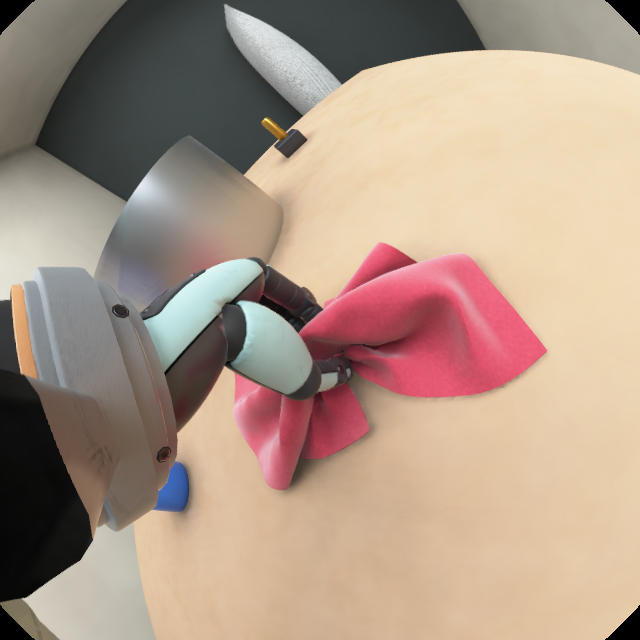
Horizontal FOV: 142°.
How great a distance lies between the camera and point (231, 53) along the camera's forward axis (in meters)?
0.914

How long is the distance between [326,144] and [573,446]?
1.523 ft

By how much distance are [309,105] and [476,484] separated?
162.4cm

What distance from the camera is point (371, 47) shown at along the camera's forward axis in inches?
41.02

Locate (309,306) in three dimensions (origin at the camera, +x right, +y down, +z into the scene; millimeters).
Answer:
(-6, -8, 145)

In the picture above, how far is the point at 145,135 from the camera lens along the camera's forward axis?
1.110 m

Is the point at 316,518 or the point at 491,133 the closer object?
the point at 316,518

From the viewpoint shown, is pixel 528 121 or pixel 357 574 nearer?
pixel 357 574

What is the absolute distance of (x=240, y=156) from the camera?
1452 mm

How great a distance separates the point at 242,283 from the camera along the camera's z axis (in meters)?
0.091

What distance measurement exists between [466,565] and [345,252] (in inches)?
8.66

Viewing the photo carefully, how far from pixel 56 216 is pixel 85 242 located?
10.73 inches

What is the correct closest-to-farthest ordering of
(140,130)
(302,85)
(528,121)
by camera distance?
(528,121), (302,85), (140,130)

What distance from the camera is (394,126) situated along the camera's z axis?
24.7 cm

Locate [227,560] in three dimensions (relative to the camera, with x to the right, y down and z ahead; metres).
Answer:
(-0.080, 0.207, 0.143)

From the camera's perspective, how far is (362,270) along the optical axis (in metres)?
0.134

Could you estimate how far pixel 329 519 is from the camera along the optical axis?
11.6 cm

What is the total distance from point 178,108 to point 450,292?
6.259 feet

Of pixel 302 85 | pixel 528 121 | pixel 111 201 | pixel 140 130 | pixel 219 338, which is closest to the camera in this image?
pixel 219 338

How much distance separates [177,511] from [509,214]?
40.3cm

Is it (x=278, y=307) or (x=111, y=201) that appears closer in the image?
(x=278, y=307)

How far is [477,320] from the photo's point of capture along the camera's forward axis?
10.1cm

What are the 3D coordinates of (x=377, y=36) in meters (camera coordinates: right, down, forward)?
(0.400, -1.972, 0.975)
